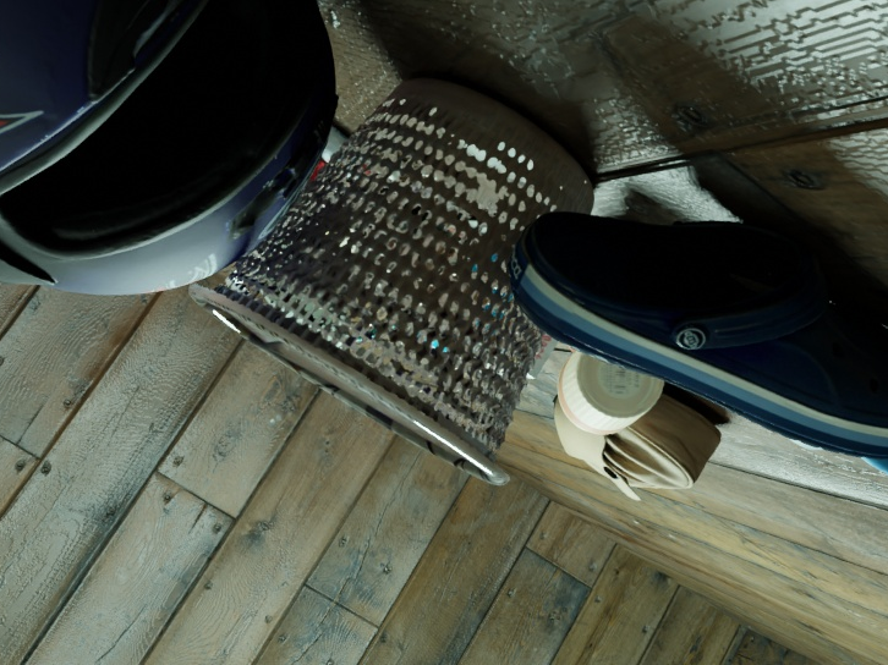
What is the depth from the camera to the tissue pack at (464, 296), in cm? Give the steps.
Opposite edges: (401, 278), (510, 278)
True span across the view ≈ 10.1 cm
Span in pixels = 510 - 401 = 109 px
Focal length ≈ 1120 px
Distance from the camera = focal length · true span / span in pixels = 1120 · 10.1 / 109 = 103.8 cm
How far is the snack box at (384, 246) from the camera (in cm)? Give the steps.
Opposite edges: (376, 160), (376, 313)
True span across the view ≈ 14.1 cm
Span in pixels = 313 - 160 = 153 px
Distance from the camera = focal length · true span / span in pixels = 1120 · 14.1 / 153 = 103.2 cm
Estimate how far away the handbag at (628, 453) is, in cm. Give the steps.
Opposite edges: (560, 444), (721, 437)
True span across the view ≈ 16.5 cm
Span in pixels = √((721 - 560)² + (444 - 437)²) = 161 px
Distance from the camera = focal length · true span / span in pixels = 1120 · 16.5 / 161 = 114.8 cm
